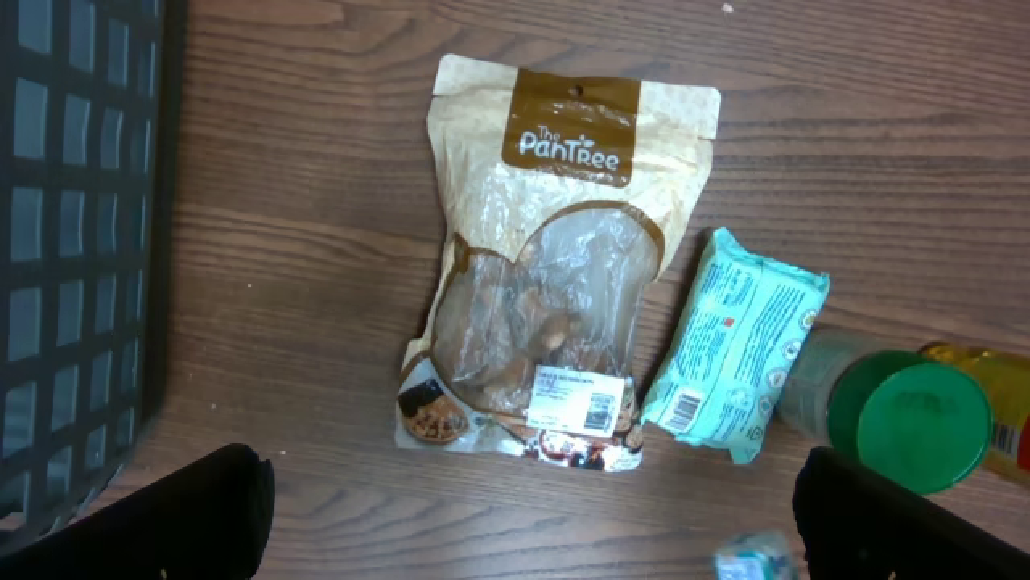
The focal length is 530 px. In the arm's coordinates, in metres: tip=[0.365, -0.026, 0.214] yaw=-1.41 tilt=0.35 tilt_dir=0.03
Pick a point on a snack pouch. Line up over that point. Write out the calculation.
Snack pouch: at (757, 298)
Spot straight below the gripper: (497, 317)
Offset right in the image: about 0.143 m
Offset up in the image: about 0.010 m
Image right, in the arm's axes = (cos(yaw), sin(yaw)) = (cos(-1.41), sin(-1.41)) = (0.160, -0.987)
Image up, in the arm's axes = (-sin(yaw), cos(yaw)) = (0.987, 0.160)
Move = offset right * image right + offset up * image up = 0.143 * (0.160, -0.987) + 0.010 * (0.987, 0.160) = (0.033, -0.140) m
New position = tip + move = (0.365, -0.026) + (0.033, -0.140) = (0.398, -0.166) m
Distance to move = sqrt(0.033^2 + (-0.140)^2) = 0.144 m
Lined up already (within 0.02 m)? 0.144 >= 0.02, so no
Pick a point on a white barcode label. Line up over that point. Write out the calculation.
White barcode label: at (576, 397)
Spot straight below the gripper: (497, 317)
Offset right in the image: about 0.043 m
Offset up in the image: about -0.042 m
Image right, in the arm's axes = (cos(yaw), sin(yaw)) = (cos(-1.41), sin(-1.41)) = (0.160, -0.987)
Image up, in the arm's axes = (-sin(yaw), cos(yaw)) = (0.987, 0.160)
Move = offset right * image right + offset up * image up = 0.043 * (0.160, -0.987) + (-0.042) * (0.987, 0.160) = (-0.035, -0.049) m
New position = tip + move = (0.365, -0.026) + (-0.035, -0.049) = (0.330, -0.075) m
Distance to move = sqrt((-0.035)^2 + (-0.049)^2) = 0.060 m
Lined up already (within 0.02 m)? 0.060 >= 0.02, so no
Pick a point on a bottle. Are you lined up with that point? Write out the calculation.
Bottle: at (1000, 369)
Spot straight below the gripper: (497, 317)
Offset right in the image: about 0.270 m
Offset up in the image: about -0.024 m
Image right, in the arm's axes = (cos(yaw), sin(yaw)) = (cos(-1.41), sin(-1.41)) = (0.160, -0.987)
Image up, in the arm's axes = (-sin(yaw), cos(yaw)) = (0.987, 0.160)
Move = offset right * image right + offset up * image up = 0.270 * (0.160, -0.987) + (-0.024) * (0.987, 0.160) = (0.020, -0.270) m
New position = tip + move = (0.365, -0.026) + (0.020, -0.270) = (0.385, -0.296) m
Distance to move = sqrt(0.020^2 + (-0.270)^2) = 0.271 m
Lined up (within 0.02 m)? 0.271 >= 0.02, so no
